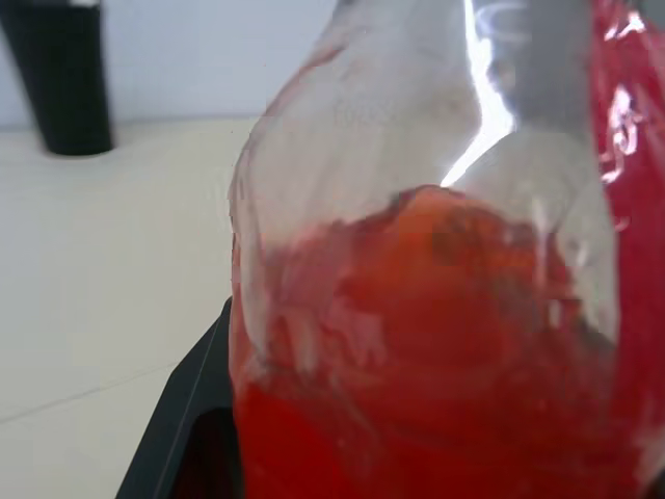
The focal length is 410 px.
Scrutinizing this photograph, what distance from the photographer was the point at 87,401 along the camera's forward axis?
159mm

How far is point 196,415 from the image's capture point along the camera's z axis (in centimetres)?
6.2

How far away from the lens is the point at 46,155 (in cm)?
37.9

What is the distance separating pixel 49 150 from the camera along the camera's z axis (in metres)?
0.372
